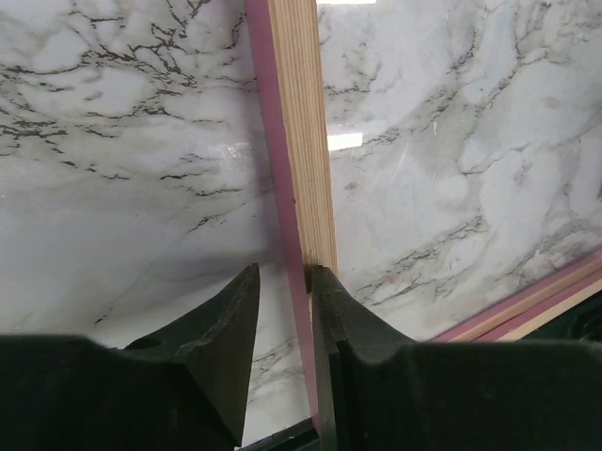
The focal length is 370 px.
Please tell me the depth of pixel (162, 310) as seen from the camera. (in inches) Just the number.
5.8

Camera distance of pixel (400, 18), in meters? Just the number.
0.142

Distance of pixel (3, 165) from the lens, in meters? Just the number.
0.104

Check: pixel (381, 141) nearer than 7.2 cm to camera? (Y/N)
N.

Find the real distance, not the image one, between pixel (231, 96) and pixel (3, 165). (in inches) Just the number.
2.8

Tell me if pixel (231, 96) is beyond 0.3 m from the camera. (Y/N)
N.

